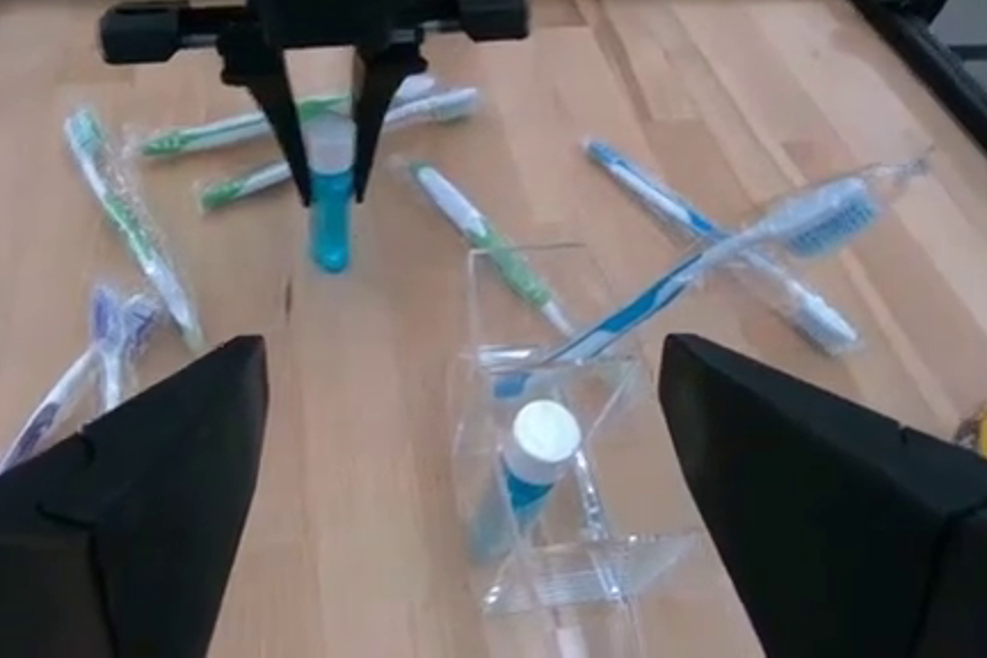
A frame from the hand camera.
Q: You're trying to reach the small teal bottle at (327, 129). Move left or right? Reply in plain English.
A: To bring the tool in line with the small teal bottle at (327, 129), nudge it left.
Q: Distance, please: fingertips to the small blue bottle at (547, 437). Reply in plain English.
A: The Euclidean distance from the gripper fingertips to the small blue bottle at (547, 437) is 15.1 cm.
Q: Looking down the gripper's axis, how far ahead of the tips is the small teal bottle at (327, 129)? Reply in plain English.
A: To be level with the small teal bottle at (327, 129), the gripper must still advance 23.8 cm.
